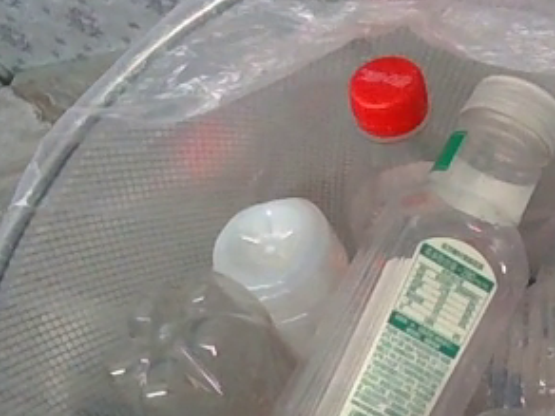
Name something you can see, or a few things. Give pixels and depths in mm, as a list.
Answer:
- green-labelled bottle (419, 339): 248 mm

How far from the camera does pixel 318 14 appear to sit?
0.28 metres

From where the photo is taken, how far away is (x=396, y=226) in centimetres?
26.2

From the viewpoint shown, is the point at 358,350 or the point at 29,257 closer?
the point at 358,350

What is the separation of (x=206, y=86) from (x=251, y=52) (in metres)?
0.02

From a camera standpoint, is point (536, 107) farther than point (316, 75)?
No

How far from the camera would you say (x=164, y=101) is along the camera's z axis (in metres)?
0.29

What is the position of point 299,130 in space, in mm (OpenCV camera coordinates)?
(10, -32, 308)

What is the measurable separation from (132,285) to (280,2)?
128mm

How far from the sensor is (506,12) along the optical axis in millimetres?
242

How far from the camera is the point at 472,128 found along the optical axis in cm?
26.8

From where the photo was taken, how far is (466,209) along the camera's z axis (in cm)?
26.1

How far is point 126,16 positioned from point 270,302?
0.59 meters

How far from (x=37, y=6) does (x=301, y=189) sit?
625 mm

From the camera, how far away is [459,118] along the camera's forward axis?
0.28m

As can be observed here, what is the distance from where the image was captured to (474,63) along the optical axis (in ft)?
0.91

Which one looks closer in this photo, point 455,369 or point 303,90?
point 455,369

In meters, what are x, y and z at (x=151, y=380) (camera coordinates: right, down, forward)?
(-0.047, 0.065, 0.289)
